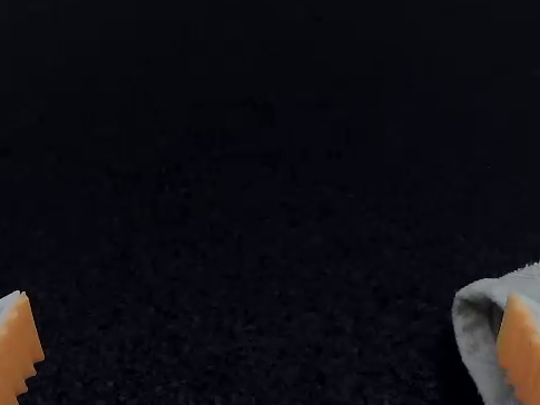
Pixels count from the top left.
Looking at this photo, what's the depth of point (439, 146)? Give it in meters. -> about 0.25 meters
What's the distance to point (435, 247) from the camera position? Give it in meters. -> about 0.21 meters
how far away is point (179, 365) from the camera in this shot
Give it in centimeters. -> about 18 centimeters
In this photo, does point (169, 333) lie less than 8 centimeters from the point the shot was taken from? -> no
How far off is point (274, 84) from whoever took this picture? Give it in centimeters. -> about 28 centimeters
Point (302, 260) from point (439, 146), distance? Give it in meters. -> about 0.09 meters
